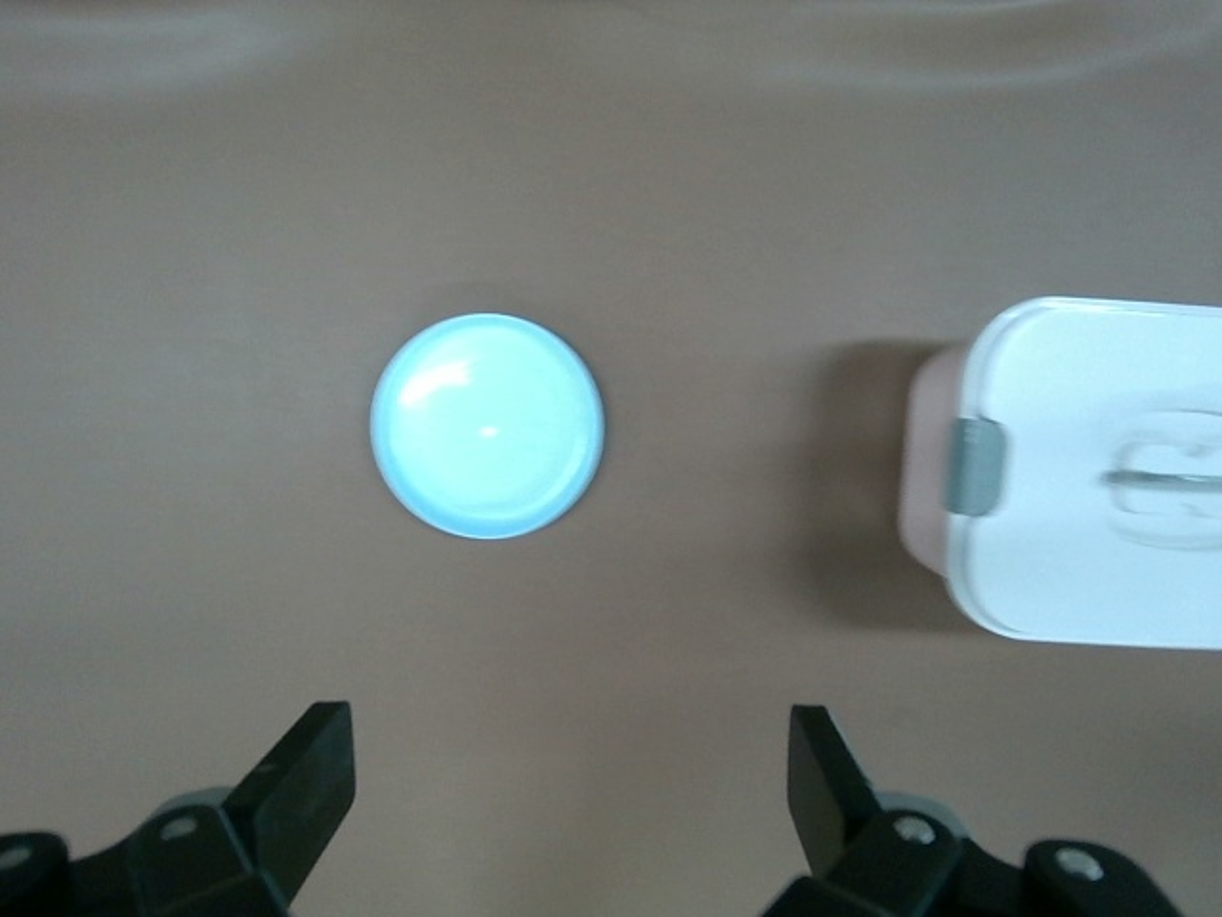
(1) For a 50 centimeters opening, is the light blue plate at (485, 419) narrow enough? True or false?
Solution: True.
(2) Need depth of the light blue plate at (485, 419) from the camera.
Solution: 623 millimeters.
